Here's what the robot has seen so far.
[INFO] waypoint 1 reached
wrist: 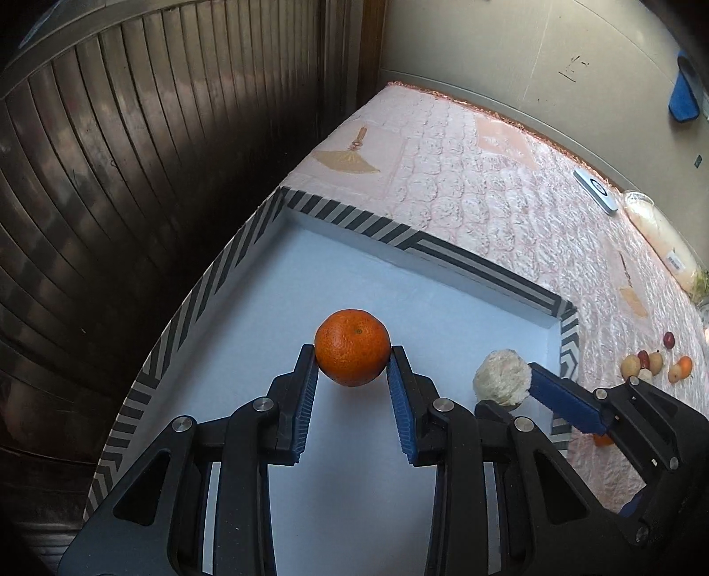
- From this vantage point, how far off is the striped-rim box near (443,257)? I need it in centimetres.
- 16 cm
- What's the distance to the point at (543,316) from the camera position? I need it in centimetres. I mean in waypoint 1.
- 16 cm
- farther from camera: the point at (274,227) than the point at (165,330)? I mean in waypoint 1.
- yep
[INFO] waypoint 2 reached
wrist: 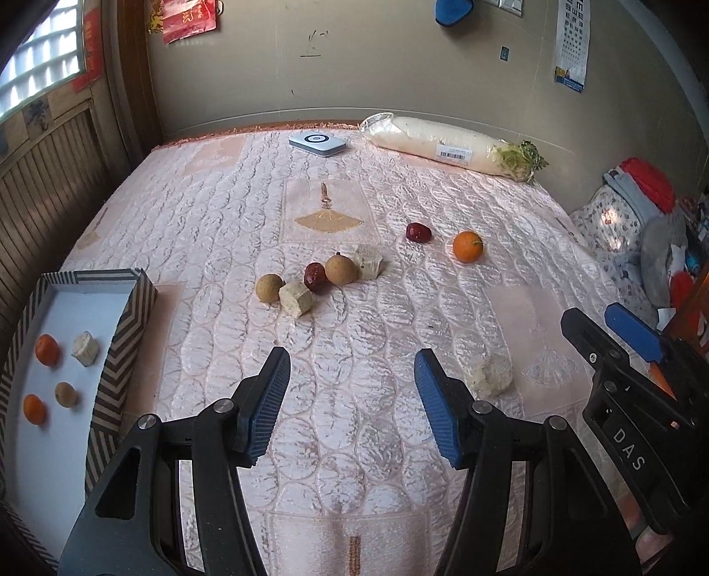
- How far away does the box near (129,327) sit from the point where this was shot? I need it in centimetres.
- 17 cm
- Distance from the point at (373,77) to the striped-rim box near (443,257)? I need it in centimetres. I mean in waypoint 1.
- 63 cm
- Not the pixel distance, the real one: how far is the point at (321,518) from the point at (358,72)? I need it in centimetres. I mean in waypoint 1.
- 72 cm
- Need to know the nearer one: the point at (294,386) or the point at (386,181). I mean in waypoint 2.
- the point at (294,386)
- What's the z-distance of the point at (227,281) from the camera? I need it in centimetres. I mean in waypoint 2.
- 24 cm
